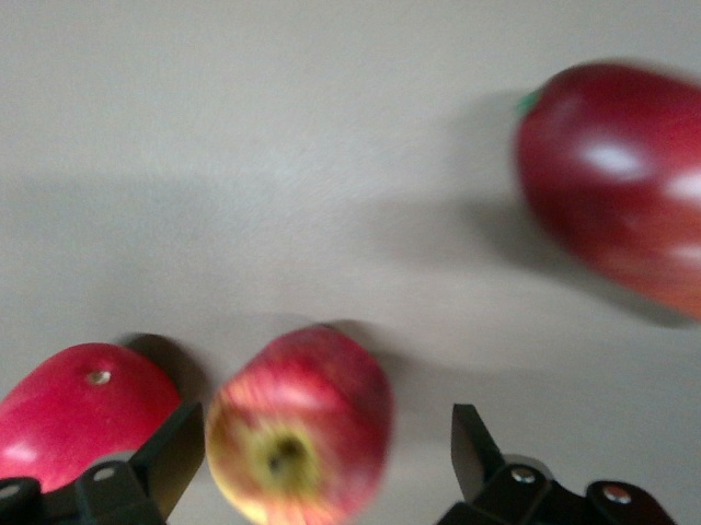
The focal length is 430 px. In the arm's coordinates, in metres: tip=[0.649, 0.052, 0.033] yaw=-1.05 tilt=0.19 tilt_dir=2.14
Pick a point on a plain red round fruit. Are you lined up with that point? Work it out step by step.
Plain red round fruit: at (77, 400)
Going straight down, the gripper lands at: (327, 427)
Offset right in the image ≈ -0.094 m
Offset up in the image ≈ 0.013 m
Image right, in the arm's axes = (cos(yaw), sin(yaw)) = (cos(-1.05), sin(-1.05)) = (0.498, -0.867)
Image up, in the arm's axes = (-sin(yaw), cos(yaw)) = (0.867, 0.498)
Move = offset right × image right + offset up × image up = -0.094 × (0.498, -0.867) + 0.013 × (0.867, 0.498) = (-0.036, 0.088) m
New position = tip + move = (0.649, 0.052) + (-0.036, 0.088) = (0.613, 0.140) m
Length of the move = √((-0.036)² + 0.088²) = 0.095 m
Lined up (within 0.02 m)? 0.095 ≥ 0.02, so no
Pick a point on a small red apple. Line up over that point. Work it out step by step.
Small red apple: at (297, 424)
Going straight down, the gripper lands at: (327, 427)
Offset right in the image ≈ -0.004 m
Offset up in the image ≈ 0.014 m
Image right, in the arm's axes = (cos(yaw), sin(yaw)) = (cos(-1.05), sin(-1.05)) = (0.498, -0.867)
Image up, in the arm's axes = (-sin(yaw), cos(yaw)) = (0.867, 0.498)
Move = offset right × image right + offset up × image up = -0.004 × (0.498, -0.867) + 0.014 × (0.867, 0.498) = (0.010, 0.010) m
New position = tip + move = (0.649, 0.052) + (0.010, 0.010) = (0.659, 0.062) m
Length of the move = √(0.010² + 0.010²) = 0.014 m
Lined up to begin with (within 0.02 m)? 0.014 < 0.02, so yes
